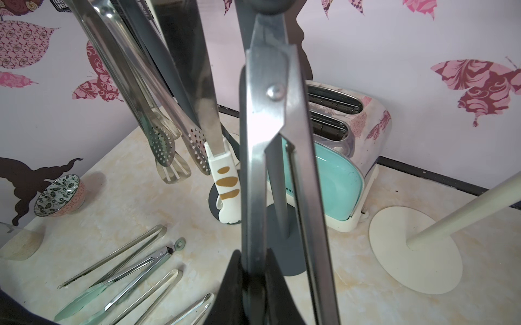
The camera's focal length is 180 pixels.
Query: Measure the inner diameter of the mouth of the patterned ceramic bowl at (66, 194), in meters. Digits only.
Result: 0.112
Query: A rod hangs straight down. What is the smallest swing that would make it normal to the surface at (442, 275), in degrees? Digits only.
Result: 2
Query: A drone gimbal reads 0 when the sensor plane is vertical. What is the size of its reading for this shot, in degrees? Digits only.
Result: 54
